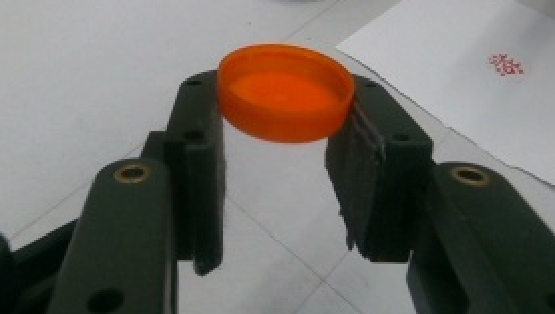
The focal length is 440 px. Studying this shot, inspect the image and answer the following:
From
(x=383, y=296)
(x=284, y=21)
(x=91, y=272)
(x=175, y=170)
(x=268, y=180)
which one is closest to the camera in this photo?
(x=91, y=272)

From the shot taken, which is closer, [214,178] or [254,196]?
[214,178]

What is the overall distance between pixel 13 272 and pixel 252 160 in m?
0.13

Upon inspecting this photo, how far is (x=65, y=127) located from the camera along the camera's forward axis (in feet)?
0.61

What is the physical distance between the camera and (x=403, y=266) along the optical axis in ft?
0.52

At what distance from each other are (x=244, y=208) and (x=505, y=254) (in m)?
0.12

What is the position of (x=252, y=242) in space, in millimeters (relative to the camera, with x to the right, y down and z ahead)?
(-9, 31, 161)

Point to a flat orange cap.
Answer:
[284,93]

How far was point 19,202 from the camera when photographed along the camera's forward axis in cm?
16.3

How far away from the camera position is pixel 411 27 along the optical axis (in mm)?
237

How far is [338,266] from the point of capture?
15.8 centimetres

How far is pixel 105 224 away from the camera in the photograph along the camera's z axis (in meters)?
0.06

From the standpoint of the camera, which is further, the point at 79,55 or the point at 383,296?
the point at 79,55

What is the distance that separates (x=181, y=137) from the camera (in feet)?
0.26

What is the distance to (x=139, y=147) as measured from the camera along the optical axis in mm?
182

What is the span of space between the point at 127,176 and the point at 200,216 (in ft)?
0.05

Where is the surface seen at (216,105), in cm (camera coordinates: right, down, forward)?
(-1.3, -1.0, 8.8)

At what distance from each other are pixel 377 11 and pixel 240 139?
0.12 m
